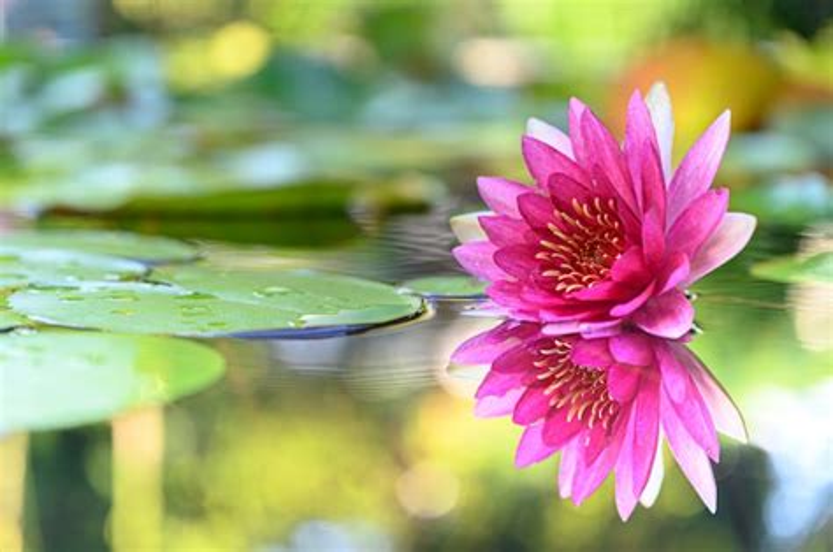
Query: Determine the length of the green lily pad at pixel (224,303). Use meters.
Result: At full length, the green lily pad at pixel (224,303) measures close to 0.172 m.
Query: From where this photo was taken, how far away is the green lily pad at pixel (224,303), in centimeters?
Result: The green lily pad at pixel (224,303) appears at a camera distance of 83.6 cm.
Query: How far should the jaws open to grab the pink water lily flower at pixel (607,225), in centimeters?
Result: A gripper closing on the pink water lily flower at pixel (607,225) needs an opening of about 10.4 cm.
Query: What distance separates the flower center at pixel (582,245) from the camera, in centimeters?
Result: In this image, the depth of the flower center at pixel (582,245) is roughly 76.0 cm.
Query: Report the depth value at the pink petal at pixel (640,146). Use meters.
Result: Along the camera's viewing axis, the pink petal at pixel (640,146) is 0.769 m out.
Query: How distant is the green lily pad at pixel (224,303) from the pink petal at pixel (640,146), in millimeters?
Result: The direct distance between the pink petal at pixel (640,146) and the green lily pad at pixel (224,303) works out to 191 mm.
